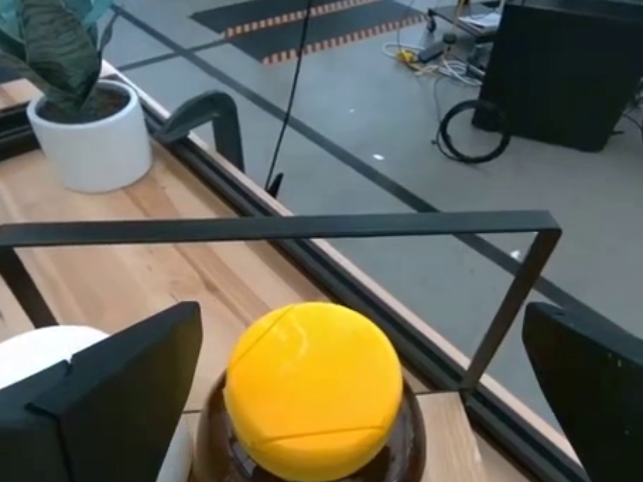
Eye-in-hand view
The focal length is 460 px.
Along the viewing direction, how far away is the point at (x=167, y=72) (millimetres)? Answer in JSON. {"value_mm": 2488}
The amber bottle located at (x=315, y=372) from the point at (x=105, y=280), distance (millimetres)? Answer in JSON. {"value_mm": 306}
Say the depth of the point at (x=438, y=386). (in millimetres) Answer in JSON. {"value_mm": 302}
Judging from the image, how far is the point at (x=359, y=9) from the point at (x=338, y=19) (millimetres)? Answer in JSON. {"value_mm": 265}
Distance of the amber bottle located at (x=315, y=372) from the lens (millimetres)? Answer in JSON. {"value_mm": 118}
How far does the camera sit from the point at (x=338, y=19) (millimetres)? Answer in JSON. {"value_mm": 3148}
